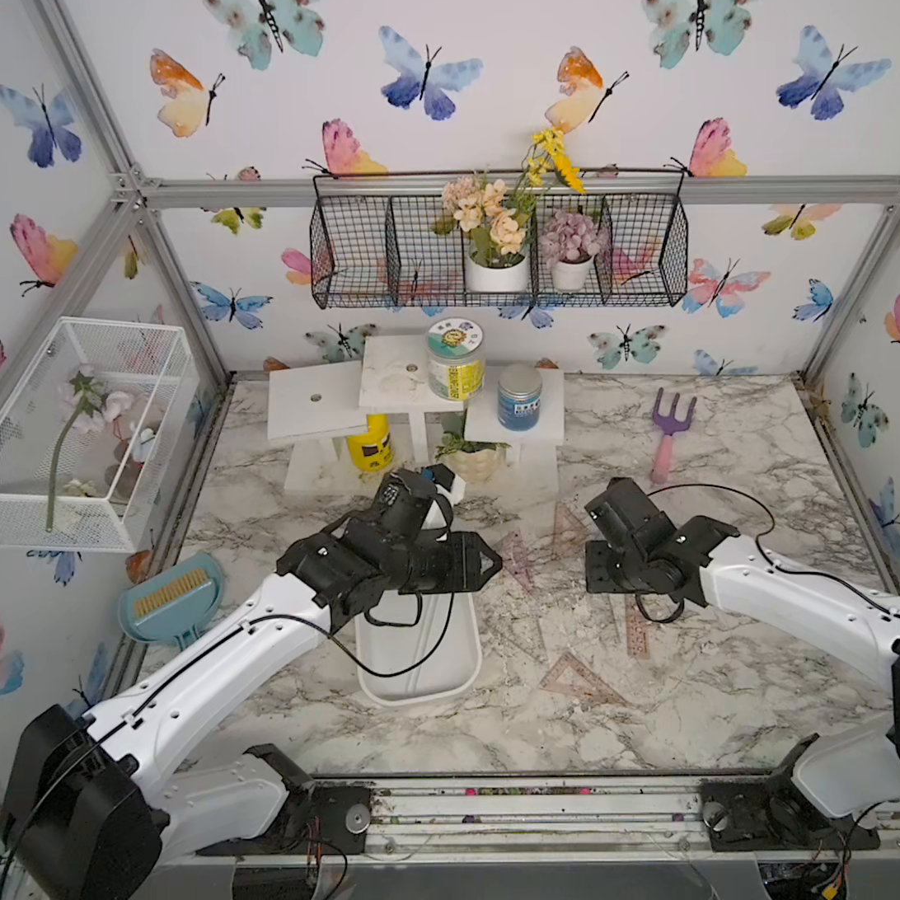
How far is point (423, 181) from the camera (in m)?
0.905
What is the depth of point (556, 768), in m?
0.799
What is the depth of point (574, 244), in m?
0.911
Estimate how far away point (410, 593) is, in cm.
66.9
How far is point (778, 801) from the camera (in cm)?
66.2
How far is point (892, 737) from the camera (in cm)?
47.1
